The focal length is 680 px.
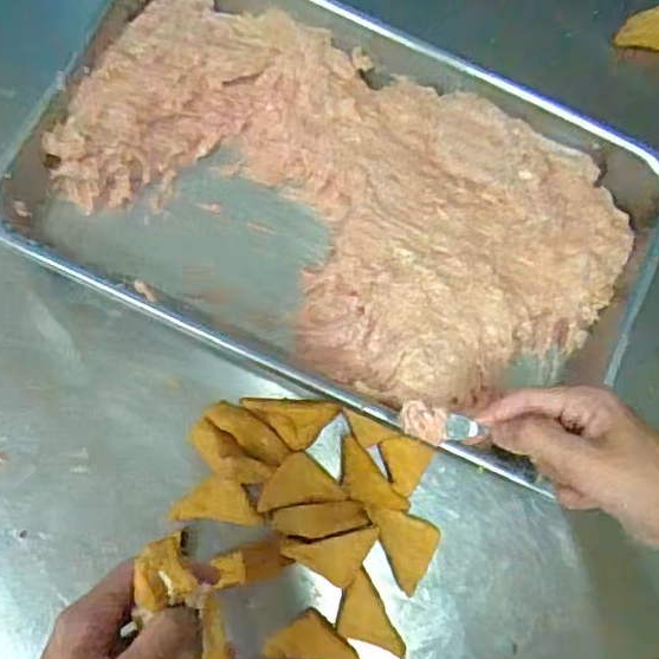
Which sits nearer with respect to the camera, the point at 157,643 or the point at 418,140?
the point at 157,643

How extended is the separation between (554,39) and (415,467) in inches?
19.97

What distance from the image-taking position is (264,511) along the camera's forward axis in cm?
56.8

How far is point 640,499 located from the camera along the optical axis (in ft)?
1.317

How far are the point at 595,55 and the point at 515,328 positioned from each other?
36.3cm

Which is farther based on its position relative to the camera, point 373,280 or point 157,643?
point 373,280

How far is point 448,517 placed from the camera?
0.600 m

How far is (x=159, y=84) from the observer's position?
61.9 centimetres

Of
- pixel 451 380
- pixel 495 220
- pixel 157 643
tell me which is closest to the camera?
pixel 157 643

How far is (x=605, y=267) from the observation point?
1.986 feet

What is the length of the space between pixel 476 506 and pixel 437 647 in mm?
129

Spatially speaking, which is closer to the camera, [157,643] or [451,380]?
[157,643]

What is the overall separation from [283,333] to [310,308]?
0.033m

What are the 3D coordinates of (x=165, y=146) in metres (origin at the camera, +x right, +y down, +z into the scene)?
(-0.150, -0.166, 0.632)

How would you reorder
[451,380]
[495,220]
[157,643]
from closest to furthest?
[157,643]
[451,380]
[495,220]

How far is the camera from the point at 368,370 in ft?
1.883

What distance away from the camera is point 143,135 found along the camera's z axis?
2.010 ft

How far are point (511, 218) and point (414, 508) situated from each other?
0.275 metres

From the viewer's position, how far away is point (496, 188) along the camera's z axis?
24.35 inches

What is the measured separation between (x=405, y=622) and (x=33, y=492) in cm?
34.5

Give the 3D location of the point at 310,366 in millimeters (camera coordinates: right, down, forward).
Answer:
(-16, 32, 586)

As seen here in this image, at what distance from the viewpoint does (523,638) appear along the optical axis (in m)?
0.576

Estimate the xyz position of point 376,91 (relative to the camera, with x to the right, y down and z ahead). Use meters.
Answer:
(0.044, -0.220, 0.652)
